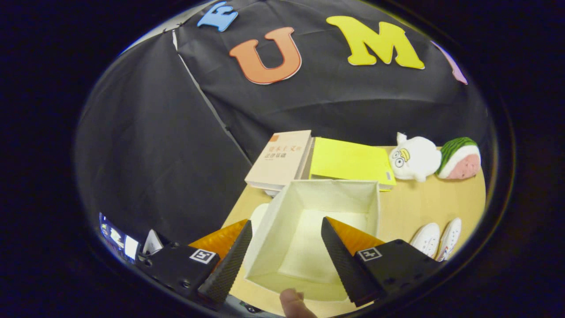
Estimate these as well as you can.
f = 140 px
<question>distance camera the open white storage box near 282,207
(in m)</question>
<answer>That's 0.281m.</answer>
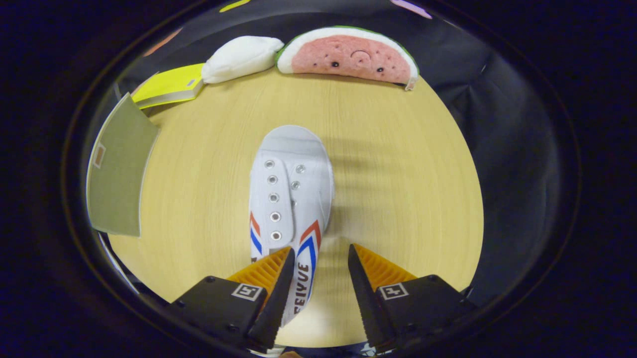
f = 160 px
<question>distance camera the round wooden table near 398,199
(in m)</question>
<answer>That's 0.195m.</answer>
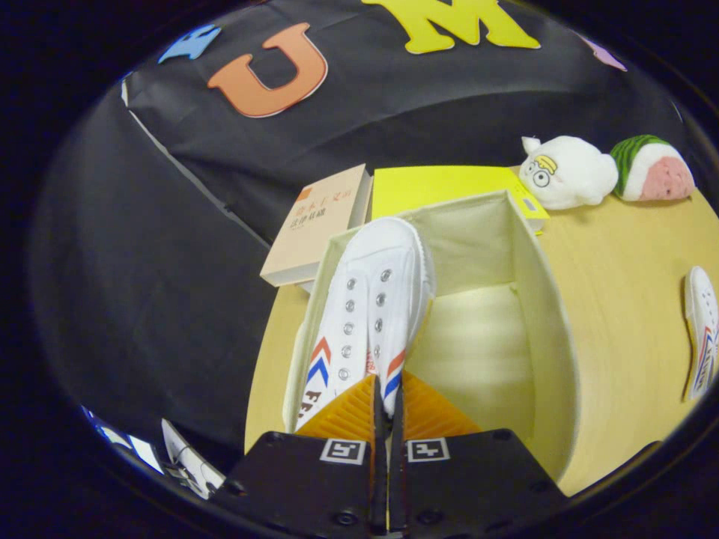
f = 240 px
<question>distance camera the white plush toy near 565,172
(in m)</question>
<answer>That's 0.229m.</answer>
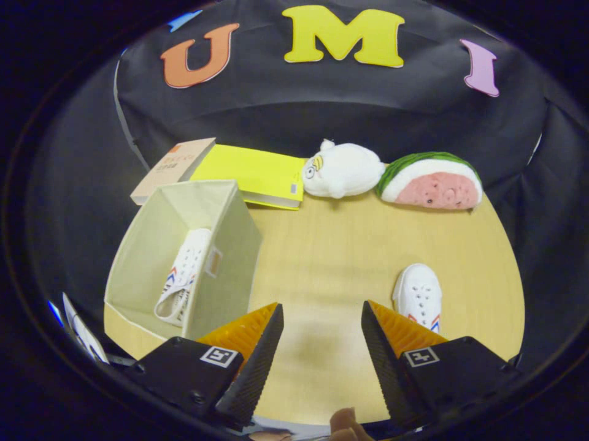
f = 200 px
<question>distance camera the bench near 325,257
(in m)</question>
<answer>That's 0.374m.</answer>
